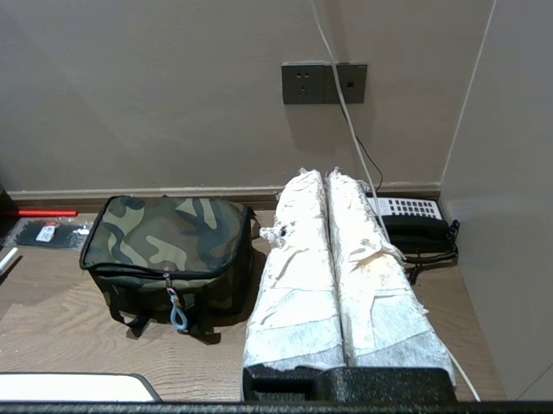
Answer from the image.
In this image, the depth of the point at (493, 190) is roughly 71.6 cm.
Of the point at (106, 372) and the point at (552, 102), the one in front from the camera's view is the point at (552, 102).
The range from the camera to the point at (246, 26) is 73.8 cm.
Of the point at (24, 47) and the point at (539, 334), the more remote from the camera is the point at (24, 47).
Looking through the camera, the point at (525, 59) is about 59.9 cm away.
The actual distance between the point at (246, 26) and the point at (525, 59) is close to 49.0 cm.
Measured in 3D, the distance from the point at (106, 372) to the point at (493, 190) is 83.4 cm.
